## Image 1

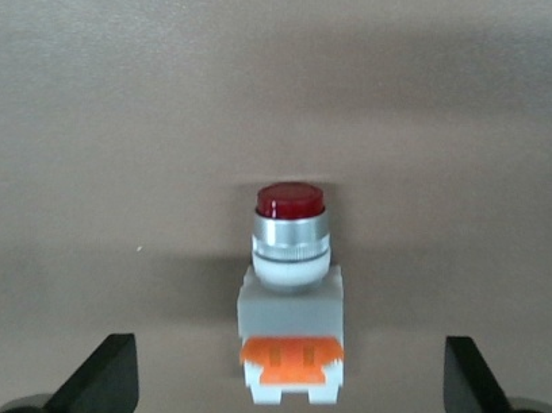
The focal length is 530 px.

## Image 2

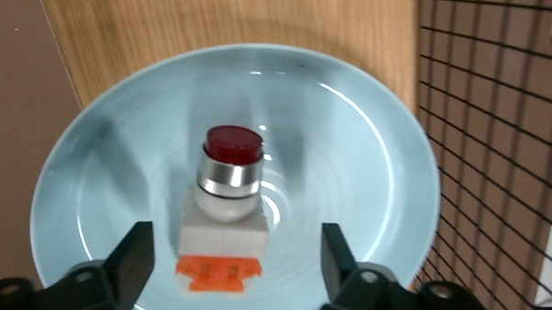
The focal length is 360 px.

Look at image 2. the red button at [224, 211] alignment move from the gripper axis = left: 0.4 centimetres / up: 2.2 centimetres
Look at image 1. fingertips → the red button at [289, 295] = 2.5 centimetres
